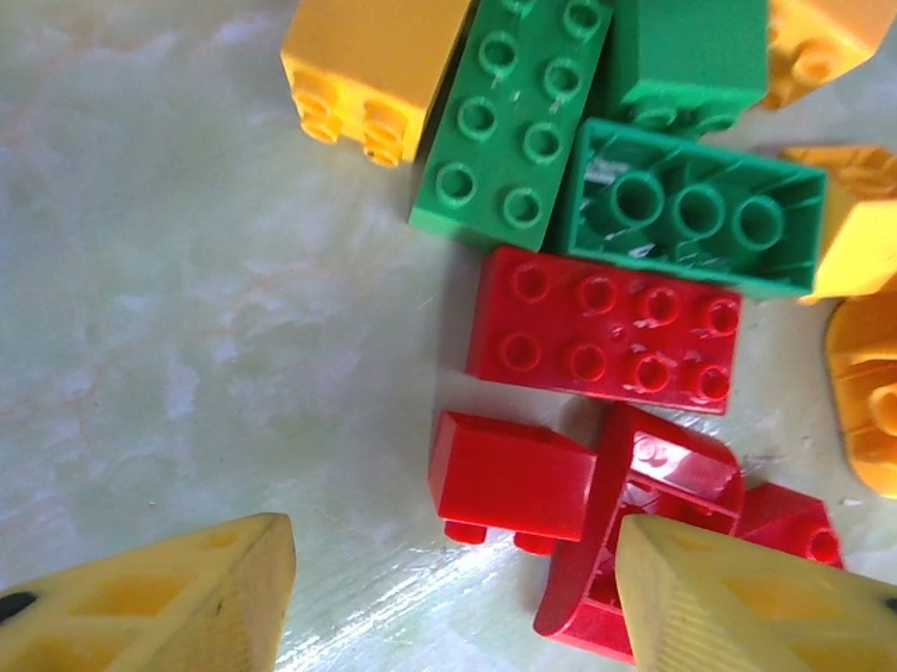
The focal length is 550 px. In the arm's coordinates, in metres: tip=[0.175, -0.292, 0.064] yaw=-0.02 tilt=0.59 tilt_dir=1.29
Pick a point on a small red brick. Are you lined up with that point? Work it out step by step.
Small red brick: at (513, 476)
Spot straight below the gripper: (433, 475)
Error right in the image ≈ 0.018 m
Error up in the image ≈ 0.000 m
Image right, in the arm's axes = (cos(yaw), sin(yaw)) = (cos(-0.02), sin(-0.02)) = (1.000, -0.020)
Image up, in the arm's axes = (-sin(yaw), cos(yaw)) = (0.020, 1.000)
Move = error right * image right + error up * image up = 0.018 * (1.000, -0.020) + 0.000 * (0.020, 1.000) = (0.018, 0.000) m
New position = tip + move = (0.175, -0.292) + (0.018, 0.000) = (0.193, -0.292) m
Distance to move = sqrt(0.018^2 + 0.000^2) = 0.018 m
Lined up (within 0.02 m)? 0.018 < 0.02, so yes
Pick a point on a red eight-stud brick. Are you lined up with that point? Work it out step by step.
Red eight-stud brick: at (601, 329)
Spot straight below the gripper: (433, 475)
Error right in the image ≈ 0.039 m
Error up in the image ≈ 0.034 m
Image right, in the arm's axes = (cos(yaw), sin(yaw)) = (cos(-0.02), sin(-0.02)) = (1.000, -0.020)
Image up, in the arm's axes = (-sin(yaw), cos(yaw)) = (0.020, 1.000)
Move = error right * image right + error up * image up = 0.039 * (1.000, -0.020) + 0.034 * (0.020, 1.000) = (0.040, 0.033) m
New position = tip + move = (0.175, -0.292) + (0.040, 0.033) = (0.215, -0.259) m
Distance to move = sqrt(0.040^2 + 0.033^2) = 0.052 m
Lined up (within 0.02 m)? 0.052 >= 0.02, so no
